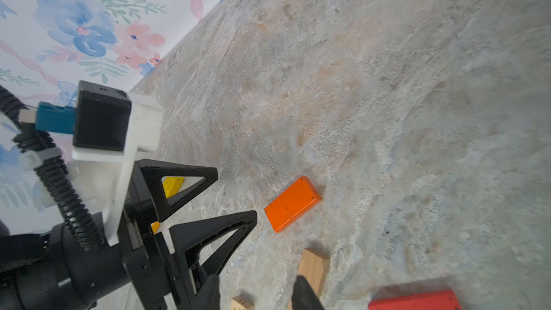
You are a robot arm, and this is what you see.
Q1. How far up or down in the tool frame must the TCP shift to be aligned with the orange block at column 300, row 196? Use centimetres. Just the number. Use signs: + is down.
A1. 5.3

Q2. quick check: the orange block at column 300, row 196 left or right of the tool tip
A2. right

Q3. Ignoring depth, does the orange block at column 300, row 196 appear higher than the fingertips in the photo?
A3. yes

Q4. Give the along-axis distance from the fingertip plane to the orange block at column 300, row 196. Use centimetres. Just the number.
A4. 13.7

